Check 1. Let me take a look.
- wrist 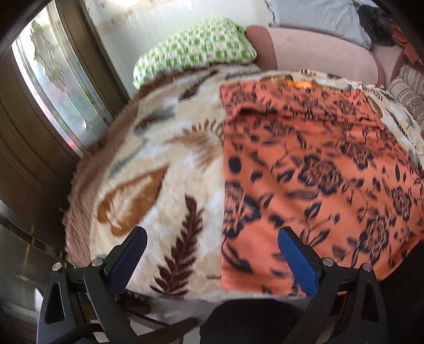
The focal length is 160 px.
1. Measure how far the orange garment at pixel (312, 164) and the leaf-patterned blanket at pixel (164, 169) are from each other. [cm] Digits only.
24.6
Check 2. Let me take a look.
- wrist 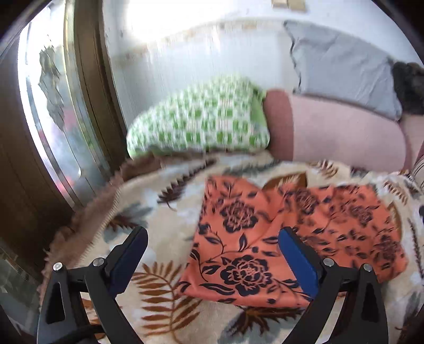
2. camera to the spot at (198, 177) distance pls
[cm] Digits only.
45.6
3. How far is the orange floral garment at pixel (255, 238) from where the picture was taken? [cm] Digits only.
26.1
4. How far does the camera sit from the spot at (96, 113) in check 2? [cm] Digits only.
70.7
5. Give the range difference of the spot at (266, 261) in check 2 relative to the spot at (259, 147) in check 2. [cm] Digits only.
-25.2
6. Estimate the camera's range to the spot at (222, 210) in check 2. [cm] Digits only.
32.8
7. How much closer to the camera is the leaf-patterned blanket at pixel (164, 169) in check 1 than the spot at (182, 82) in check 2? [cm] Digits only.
47.9
